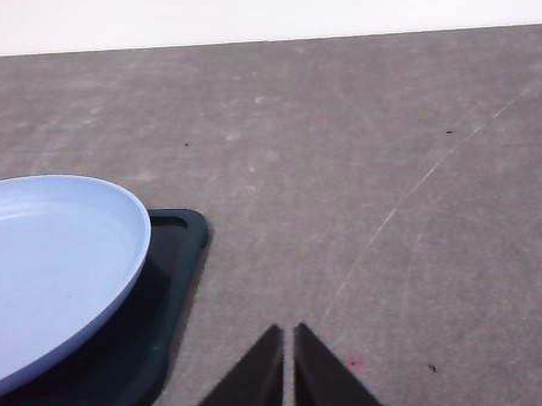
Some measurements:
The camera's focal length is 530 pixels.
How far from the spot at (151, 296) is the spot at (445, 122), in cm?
30.0 centimetres.
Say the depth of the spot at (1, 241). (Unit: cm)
35.1 centimetres.
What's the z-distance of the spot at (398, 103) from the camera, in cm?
50.7 centimetres.
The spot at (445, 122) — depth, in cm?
46.5 centimetres.
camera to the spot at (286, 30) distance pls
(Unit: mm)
694 millimetres.
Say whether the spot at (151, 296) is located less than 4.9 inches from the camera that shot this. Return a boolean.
False
